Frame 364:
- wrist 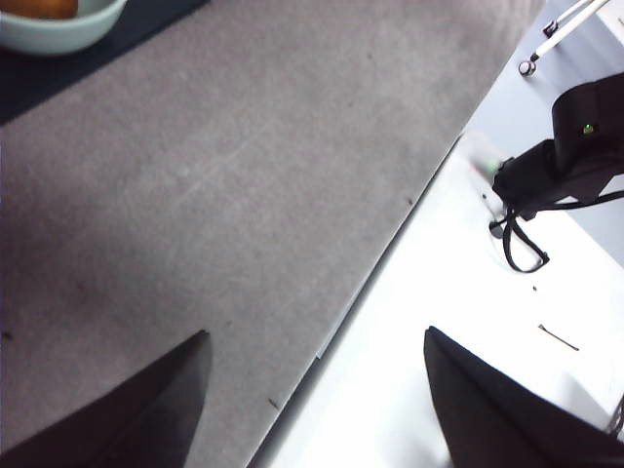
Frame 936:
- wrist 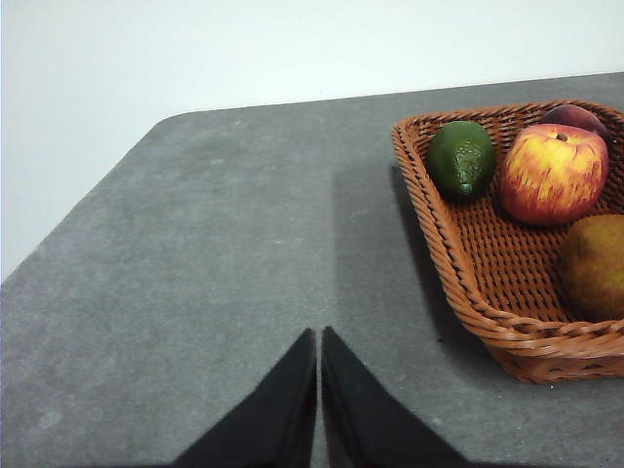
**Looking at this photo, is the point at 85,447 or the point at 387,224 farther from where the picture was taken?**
point at 387,224

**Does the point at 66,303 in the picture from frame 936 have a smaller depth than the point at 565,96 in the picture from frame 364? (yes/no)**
yes

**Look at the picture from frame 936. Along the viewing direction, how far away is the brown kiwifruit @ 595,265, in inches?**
9.3

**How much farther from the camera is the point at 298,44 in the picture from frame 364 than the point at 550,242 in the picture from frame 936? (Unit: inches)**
3.8

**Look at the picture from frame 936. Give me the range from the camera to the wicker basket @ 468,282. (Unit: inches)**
8.5

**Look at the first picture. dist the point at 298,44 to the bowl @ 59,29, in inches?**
8.5

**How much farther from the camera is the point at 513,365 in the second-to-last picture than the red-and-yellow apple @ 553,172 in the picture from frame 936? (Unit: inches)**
4.1

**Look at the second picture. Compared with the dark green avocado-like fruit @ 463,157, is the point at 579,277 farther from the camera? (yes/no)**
no

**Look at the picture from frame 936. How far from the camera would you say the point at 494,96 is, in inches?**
25.0

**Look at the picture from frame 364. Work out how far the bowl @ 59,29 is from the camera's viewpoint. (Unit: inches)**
10.0

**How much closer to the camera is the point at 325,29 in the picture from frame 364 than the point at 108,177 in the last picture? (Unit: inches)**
3.1

